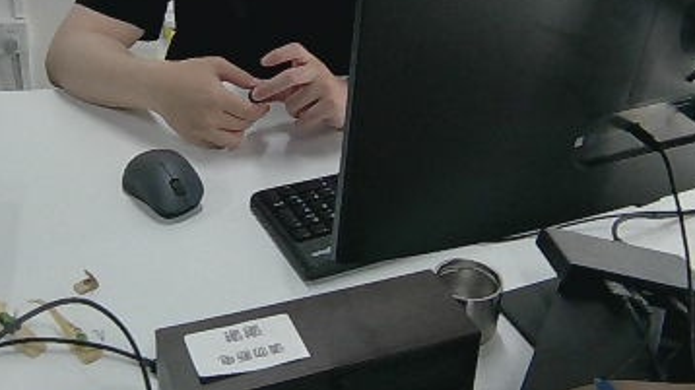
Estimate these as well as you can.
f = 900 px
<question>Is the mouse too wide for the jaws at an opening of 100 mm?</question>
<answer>No</answer>
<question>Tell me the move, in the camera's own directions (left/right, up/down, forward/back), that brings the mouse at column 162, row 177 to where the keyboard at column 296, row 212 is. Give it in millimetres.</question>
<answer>136 mm to the right, then 32 mm down, then 34 mm back</answer>
